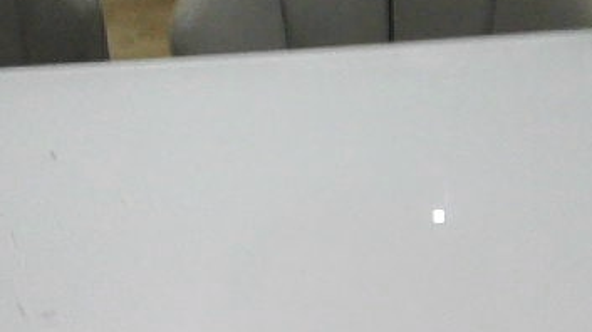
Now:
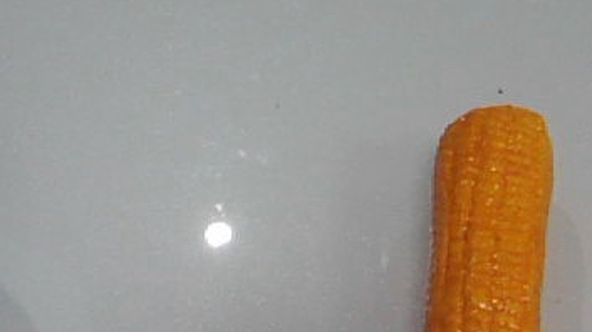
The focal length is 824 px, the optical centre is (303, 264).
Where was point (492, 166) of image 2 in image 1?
out of view
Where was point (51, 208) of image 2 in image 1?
out of view
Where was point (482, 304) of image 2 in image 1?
out of view
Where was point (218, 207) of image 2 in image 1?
out of view
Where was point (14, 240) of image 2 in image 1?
out of view
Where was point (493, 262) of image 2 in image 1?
out of view
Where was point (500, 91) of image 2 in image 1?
out of view
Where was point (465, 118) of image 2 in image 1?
out of view
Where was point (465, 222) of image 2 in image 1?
out of view
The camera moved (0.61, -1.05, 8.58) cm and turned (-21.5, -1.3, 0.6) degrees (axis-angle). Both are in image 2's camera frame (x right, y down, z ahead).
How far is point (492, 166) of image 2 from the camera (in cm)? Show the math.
In image 1: out of view, so can't triangulate
Estimated depth ≈ 29.4 cm
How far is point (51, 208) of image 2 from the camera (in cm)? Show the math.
In image 1: out of view, so can't triangulate
Estimated depth ≈ 36.5 cm
